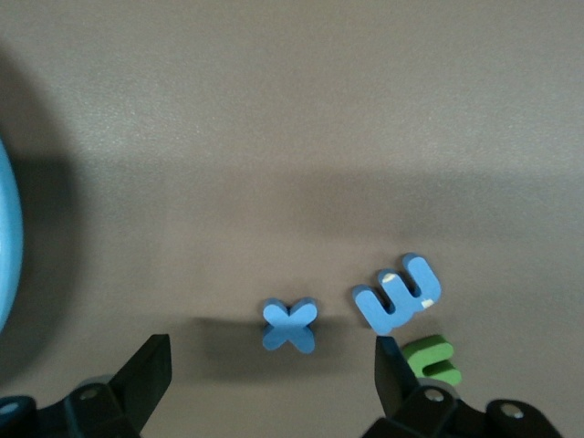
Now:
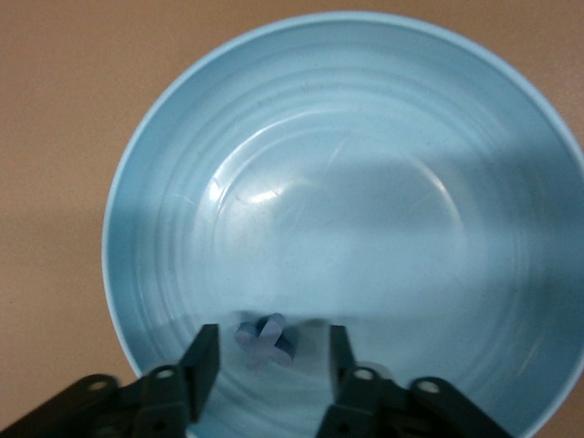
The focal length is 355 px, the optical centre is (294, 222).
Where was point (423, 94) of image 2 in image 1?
out of view
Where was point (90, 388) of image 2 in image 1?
on the gripper
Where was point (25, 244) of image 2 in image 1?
out of view
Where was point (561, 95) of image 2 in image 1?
[62, 75]
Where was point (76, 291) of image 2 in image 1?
out of view
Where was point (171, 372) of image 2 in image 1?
on the gripper
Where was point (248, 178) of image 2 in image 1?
out of view
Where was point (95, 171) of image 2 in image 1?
out of view
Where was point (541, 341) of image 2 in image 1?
out of view
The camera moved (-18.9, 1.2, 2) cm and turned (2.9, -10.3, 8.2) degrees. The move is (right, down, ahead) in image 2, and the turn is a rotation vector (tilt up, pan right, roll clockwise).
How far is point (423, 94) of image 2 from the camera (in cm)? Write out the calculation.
In image 1: out of view, so can't triangulate
Estimated depth ≈ 14.3 cm
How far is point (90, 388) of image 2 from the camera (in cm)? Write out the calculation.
In image 1: it moves with the camera, so can't triangulate
Estimated depth ≈ 10.5 cm
